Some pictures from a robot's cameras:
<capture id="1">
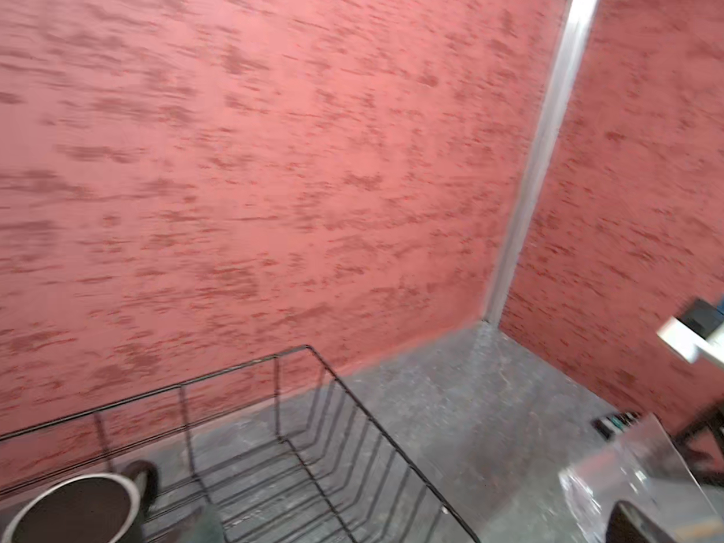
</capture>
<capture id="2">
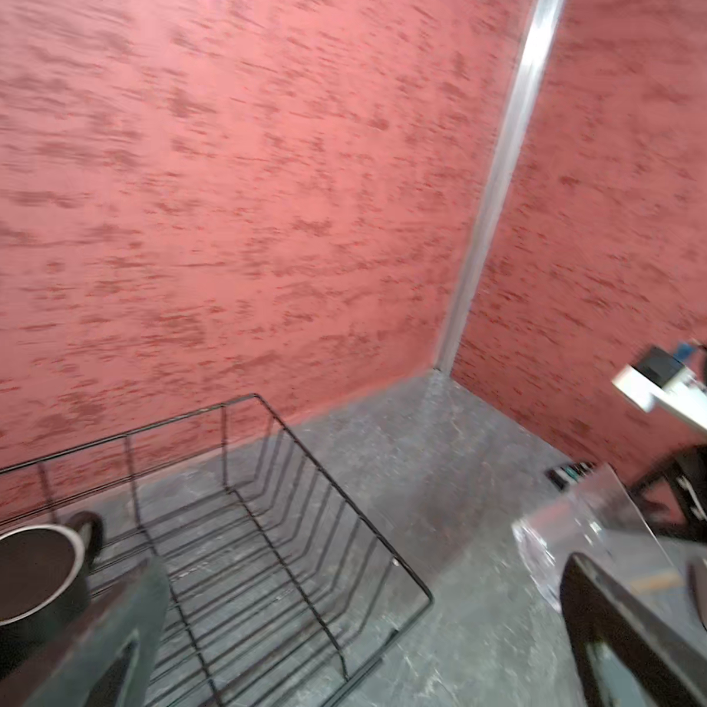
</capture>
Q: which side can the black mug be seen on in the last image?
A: Left.
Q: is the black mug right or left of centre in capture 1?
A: Left.
